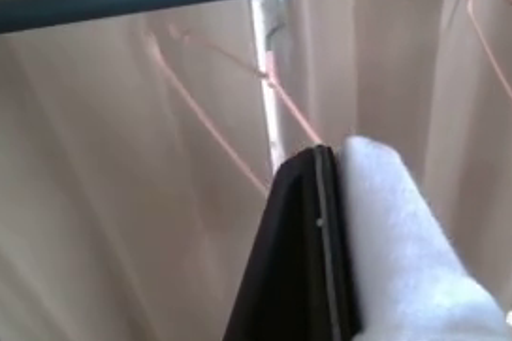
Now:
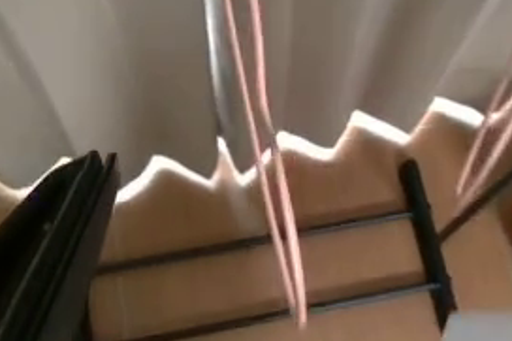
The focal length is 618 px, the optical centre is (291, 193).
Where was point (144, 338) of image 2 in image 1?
out of view
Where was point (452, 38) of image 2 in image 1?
[509, 250]
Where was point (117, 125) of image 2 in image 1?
[207, 334]
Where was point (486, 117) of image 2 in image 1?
out of view
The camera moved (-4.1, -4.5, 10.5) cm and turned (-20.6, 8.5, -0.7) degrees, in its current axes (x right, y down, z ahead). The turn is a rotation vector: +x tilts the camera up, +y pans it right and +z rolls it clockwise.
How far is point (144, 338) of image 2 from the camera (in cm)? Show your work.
Match in image 1: out of view, so can't triangulate
Estimated depth ≈ 124.6 cm
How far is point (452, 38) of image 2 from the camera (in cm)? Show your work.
Match in image 1: (509, 250)
Lens distortion: small
Corrected for the turn = (509, 250) rotated by (20.6, -8.5, 0.7) degrees = (415, 28)
Disparity in x = 415 - 452 = -37 px
Pixels from centre = 415 - 291 = 124 px
Depth = (focal length × move right - pixels from centre × move ahead) / disparity = (618 × (-4.1) - 124 × 10.5) / (-37) = (-2533.8 - 1302) / (-37) = -3835.8 / (-37) = 103.7 cm
